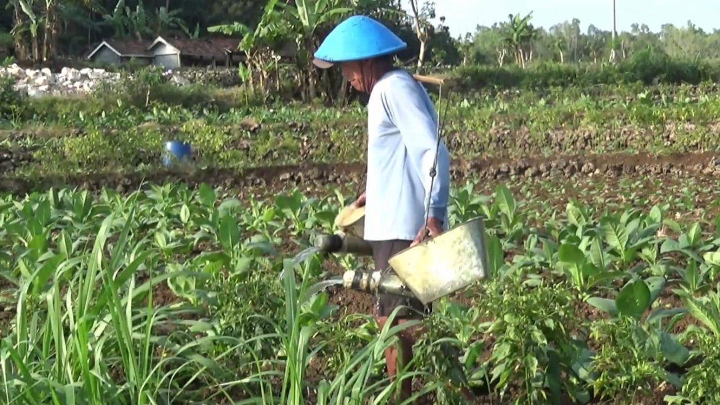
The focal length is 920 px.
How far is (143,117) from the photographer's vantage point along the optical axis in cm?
1834

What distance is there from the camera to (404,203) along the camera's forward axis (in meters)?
3.23

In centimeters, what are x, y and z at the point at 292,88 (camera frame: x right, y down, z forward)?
(-181, -303, 2434)

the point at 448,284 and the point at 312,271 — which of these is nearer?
the point at 448,284

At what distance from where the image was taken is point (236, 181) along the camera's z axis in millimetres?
11594

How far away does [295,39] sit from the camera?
902 inches

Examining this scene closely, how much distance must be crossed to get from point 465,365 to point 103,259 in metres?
1.31

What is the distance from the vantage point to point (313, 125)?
1620cm

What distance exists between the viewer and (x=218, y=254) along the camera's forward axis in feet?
15.3

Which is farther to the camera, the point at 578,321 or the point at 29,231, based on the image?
the point at 29,231

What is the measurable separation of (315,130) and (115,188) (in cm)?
528

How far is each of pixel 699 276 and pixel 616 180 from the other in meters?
6.20

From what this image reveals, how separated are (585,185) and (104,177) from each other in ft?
19.3

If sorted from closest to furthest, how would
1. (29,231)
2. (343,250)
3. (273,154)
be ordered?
(343,250) < (29,231) < (273,154)

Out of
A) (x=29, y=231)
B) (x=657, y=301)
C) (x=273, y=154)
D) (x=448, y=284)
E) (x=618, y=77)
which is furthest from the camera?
(x=618, y=77)

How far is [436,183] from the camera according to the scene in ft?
9.91

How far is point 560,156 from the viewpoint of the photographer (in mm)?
12102

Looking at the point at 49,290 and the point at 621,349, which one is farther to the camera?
the point at 49,290

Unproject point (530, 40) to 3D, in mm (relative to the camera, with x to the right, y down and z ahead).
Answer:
(7190, -6826, 38719)

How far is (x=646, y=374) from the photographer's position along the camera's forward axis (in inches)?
112

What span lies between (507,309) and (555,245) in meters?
2.13

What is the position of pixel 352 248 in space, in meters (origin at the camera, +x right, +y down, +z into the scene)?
(-0.03, 0.18, 3.51)

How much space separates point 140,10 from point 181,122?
84.0 feet
